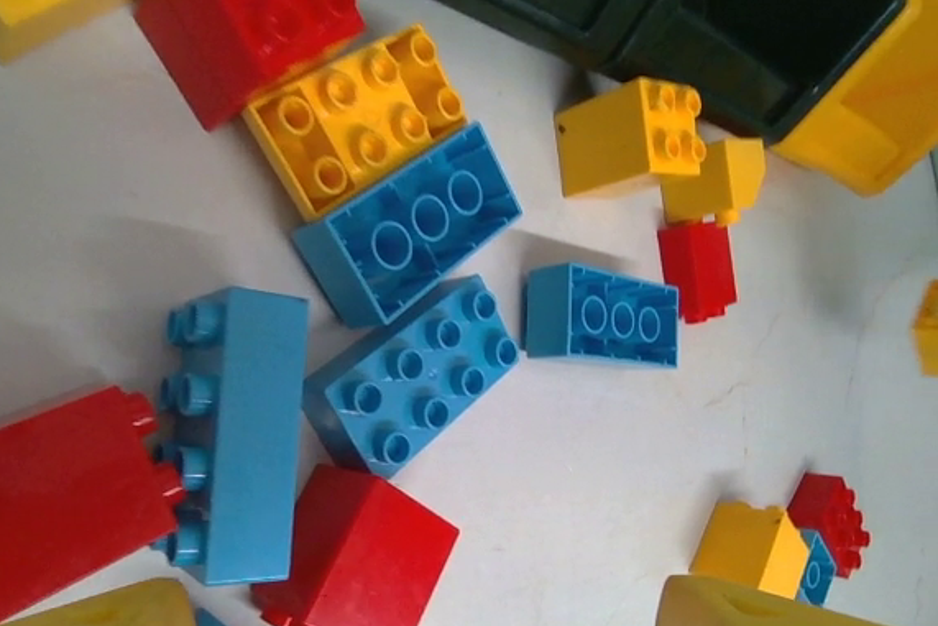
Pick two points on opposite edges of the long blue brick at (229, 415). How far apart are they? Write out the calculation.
True size ≈ 6.3 cm
Endpoints: (217, 586), (239, 288)
Size in pixels = √((239 - 217)² + (586 - 288)²) = 299 px
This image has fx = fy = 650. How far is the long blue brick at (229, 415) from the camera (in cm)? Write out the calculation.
Distance from the camera = focal length × true size / size in pixels = 650 × 6.3 / 299 = 13.7 cm
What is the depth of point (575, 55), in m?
0.21
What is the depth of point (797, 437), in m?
0.36
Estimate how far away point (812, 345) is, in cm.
37.2
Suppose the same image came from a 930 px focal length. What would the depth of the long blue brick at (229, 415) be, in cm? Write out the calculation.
Distance from the camera = focal length × true size / size in pixels = 930 × 6.3 / 299 = 19.6 cm
